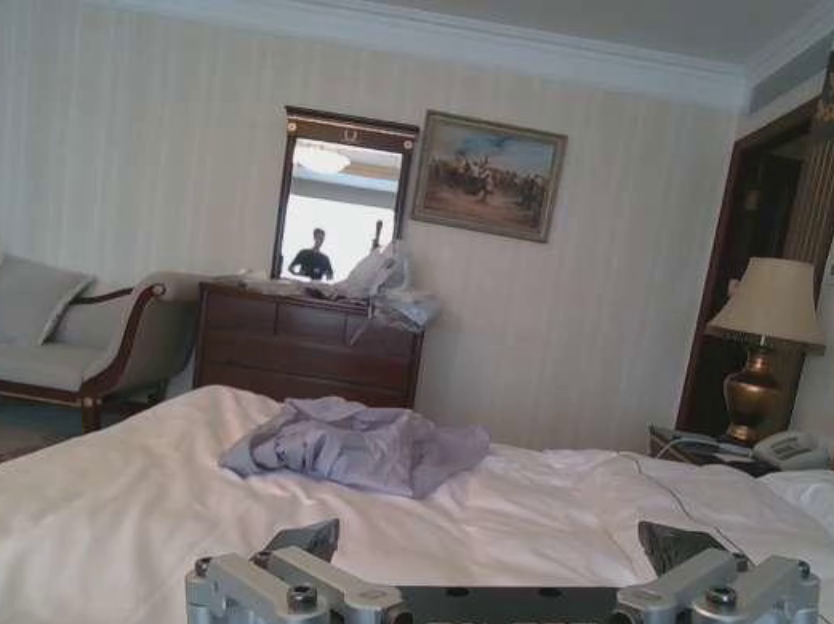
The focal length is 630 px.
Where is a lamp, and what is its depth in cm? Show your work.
Location: (770, 308)
Opposite edges: (725, 395), (811, 266)
Apparent span = sqrt((811 - 725)**2 + (395 - 266)**2) = 155 px
Physical span ~ 56.6 cm
Depth = focal length * physical span / apparent span = 630 * 56.6 / 155 = 230.1 cm
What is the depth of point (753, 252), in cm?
344.6
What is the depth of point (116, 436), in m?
1.265
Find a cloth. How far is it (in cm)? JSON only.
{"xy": [392, 452], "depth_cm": 127.5}
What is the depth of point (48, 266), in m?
3.584
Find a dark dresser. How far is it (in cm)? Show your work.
Location: (279, 348)
Opposite edges: (198, 334), (418, 365)
Apparent span = sqrt((418 - 198)**2 + (365 - 334)**2) = 222 px
Physical span ~ 113.7 cm
Depth = focal length * physical span / apparent span = 630 * 113.7 / 222 = 322.7 cm
